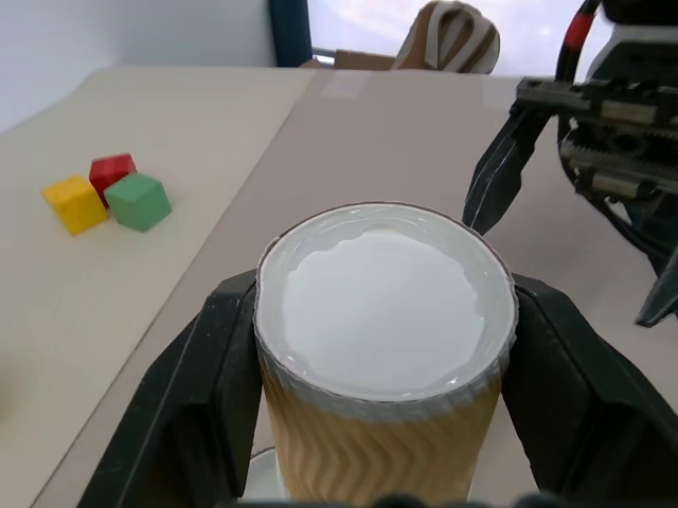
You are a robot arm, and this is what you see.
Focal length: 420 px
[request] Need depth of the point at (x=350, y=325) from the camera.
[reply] About 7.9 cm
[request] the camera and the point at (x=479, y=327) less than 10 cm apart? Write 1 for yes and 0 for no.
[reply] 1
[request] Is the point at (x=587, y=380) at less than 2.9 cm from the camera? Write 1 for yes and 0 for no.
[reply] 0
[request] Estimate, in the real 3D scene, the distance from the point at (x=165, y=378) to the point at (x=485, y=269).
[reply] About 6.3 cm
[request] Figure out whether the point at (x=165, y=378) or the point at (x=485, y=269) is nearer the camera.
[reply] The point at (x=165, y=378)
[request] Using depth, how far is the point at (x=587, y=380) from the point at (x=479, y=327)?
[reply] About 2.0 cm
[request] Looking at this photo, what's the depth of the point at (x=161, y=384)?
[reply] About 6.2 cm
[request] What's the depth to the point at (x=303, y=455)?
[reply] About 8.0 cm
